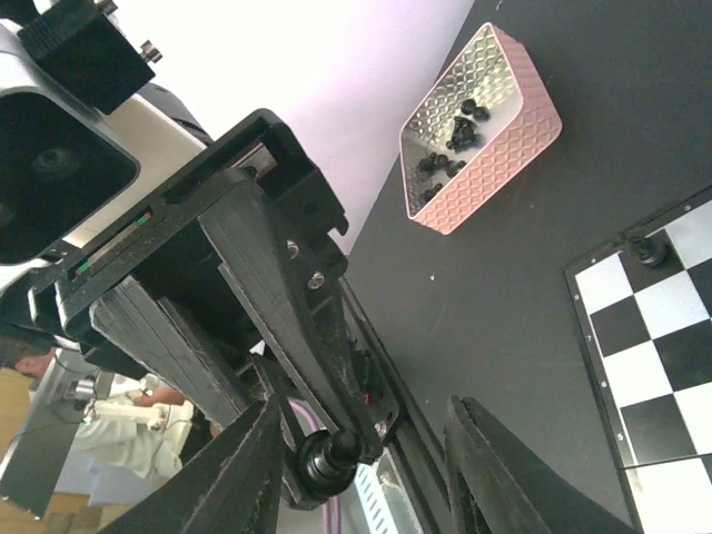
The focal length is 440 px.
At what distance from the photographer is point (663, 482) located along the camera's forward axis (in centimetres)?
22.5

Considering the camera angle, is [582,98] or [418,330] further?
[418,330]

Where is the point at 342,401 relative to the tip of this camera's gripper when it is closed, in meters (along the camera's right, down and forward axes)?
(-0.005, -0.001, 0.012)

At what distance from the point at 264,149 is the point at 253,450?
0.345 feet

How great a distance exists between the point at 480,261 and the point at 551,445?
18.7 centimetres

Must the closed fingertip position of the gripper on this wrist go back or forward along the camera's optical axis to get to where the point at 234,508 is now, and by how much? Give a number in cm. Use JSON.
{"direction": "back", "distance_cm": 3.3}

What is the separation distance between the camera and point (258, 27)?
2.100ft

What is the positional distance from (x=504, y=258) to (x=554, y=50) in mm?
221

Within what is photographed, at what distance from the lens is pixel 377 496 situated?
45.6 cm

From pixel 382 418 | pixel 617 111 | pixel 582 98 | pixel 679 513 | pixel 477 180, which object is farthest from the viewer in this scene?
pixel 382 418

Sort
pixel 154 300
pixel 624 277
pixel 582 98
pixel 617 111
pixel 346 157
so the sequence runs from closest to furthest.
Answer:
pixel 154 300 → pixel 624 277 → pixel 617 111 → pixel 582 98 → pixel 346 157

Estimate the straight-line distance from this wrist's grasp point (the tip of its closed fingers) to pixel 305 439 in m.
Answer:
0.022

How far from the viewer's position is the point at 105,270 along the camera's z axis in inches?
5.12

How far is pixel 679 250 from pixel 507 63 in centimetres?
24.6

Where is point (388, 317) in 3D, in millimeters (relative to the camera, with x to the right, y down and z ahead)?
(48, 63, 559)

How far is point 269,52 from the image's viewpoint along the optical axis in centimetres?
65.8

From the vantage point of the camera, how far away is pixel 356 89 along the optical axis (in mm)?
712

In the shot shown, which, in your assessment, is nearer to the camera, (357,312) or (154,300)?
(154,300)

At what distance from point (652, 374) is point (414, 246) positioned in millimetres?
337

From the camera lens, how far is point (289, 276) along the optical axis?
11.9cm

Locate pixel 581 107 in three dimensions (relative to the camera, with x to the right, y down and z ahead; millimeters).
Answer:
(201, -141, 378)

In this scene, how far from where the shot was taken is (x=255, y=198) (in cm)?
12.4

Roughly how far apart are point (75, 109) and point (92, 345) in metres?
0.073

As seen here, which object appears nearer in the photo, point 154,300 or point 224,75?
point 154,300

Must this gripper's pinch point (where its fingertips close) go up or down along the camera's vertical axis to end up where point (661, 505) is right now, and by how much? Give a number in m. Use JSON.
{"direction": "down", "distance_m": 0.090}

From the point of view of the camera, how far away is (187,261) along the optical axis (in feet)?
0.423

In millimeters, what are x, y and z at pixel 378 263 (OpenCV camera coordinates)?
(40, -8, 636)
